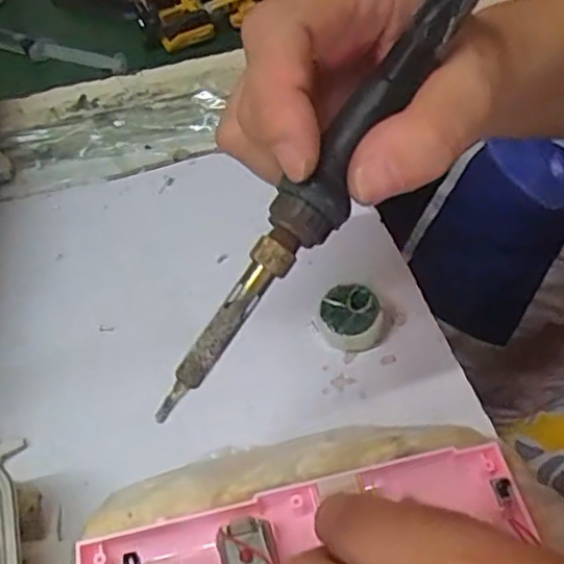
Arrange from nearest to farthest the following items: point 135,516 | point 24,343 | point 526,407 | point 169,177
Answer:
1. point 135,516
2. point 24,343
3. point 169,177
4. point 526,407

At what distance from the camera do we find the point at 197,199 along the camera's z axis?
0.40 metres

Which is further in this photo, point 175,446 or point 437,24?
point 175,446

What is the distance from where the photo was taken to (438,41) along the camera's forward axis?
195 millimetres

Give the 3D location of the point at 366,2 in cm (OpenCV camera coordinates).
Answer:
(2.5, -8.2, 19.2)

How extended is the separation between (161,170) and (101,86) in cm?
8.6

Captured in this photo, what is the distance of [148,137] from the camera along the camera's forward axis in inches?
16.73

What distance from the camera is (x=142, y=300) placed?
36.0 centimetres

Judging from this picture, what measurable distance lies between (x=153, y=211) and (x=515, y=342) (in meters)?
0.47

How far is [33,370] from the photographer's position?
33.3 centimetres

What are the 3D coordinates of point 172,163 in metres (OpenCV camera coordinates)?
(-0.070, -0.076, 0.417)

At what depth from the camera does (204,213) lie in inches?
15.27

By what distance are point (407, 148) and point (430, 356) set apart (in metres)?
0.17

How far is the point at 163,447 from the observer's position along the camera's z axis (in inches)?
12.01

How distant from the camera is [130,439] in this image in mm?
308

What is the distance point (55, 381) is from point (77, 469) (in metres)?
0.05

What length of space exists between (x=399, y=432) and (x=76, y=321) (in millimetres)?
187

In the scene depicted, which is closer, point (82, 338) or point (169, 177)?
point (82, 338)

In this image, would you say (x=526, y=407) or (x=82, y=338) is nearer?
(x=82, y=338)

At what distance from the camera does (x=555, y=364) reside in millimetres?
739

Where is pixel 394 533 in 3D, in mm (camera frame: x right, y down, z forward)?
(30, 67, 175)

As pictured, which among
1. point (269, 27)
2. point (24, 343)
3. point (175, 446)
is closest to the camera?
point (269, 27)

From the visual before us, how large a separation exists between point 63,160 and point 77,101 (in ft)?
0.14
